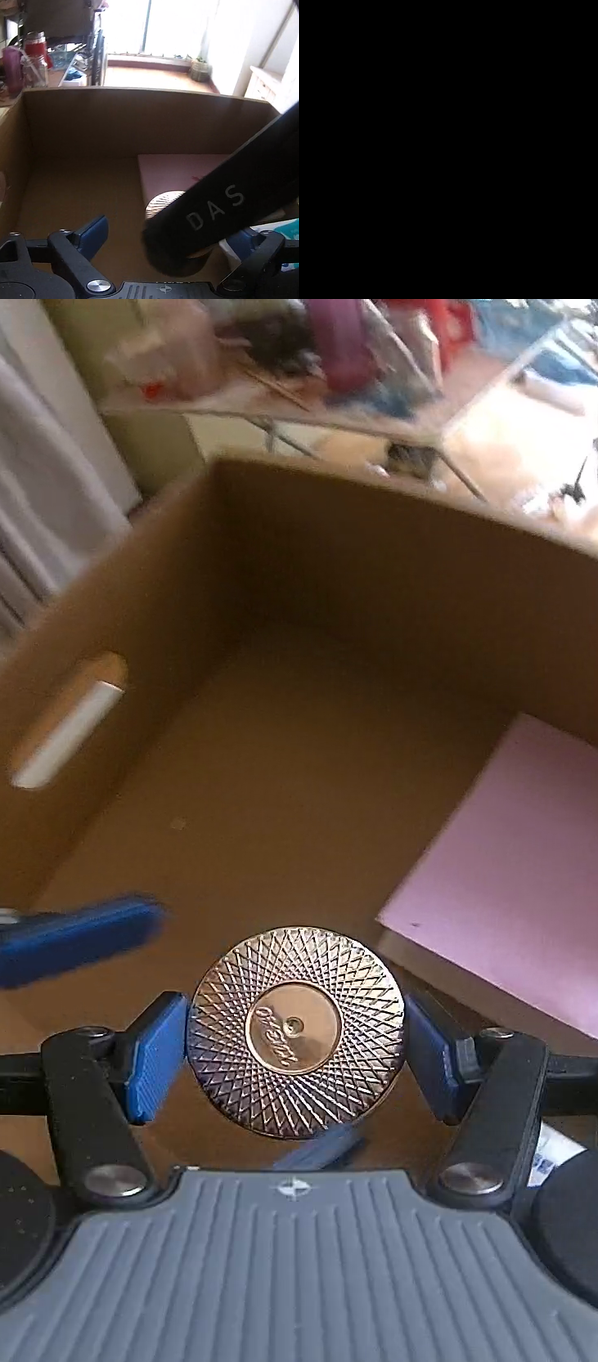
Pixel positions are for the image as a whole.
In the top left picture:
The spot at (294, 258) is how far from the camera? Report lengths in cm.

7.4 cm

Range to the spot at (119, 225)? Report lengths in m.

0.229 m

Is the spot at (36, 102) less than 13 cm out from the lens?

no

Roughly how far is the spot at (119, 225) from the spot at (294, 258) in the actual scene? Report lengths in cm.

18.5 cm

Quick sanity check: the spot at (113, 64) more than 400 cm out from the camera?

no

